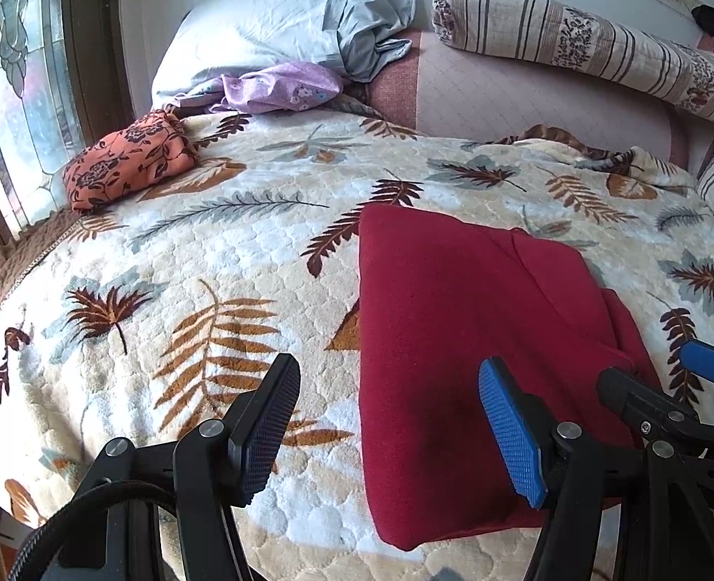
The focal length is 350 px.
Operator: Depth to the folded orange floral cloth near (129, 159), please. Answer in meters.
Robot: approximately 0.429 m
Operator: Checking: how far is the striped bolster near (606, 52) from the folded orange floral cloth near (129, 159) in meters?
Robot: approximately 0.816 m
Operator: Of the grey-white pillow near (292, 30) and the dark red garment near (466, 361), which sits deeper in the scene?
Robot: the grey-white pillow
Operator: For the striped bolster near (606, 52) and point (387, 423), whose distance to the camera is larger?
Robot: the striped bolster near (606, 52)
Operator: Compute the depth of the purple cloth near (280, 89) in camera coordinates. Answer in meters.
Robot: approximately 0.531 m
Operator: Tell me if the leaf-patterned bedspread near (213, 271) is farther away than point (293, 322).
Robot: yes
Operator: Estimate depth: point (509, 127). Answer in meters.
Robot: approximately 0.581 m
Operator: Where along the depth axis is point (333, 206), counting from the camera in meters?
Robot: approximately 0.405 m
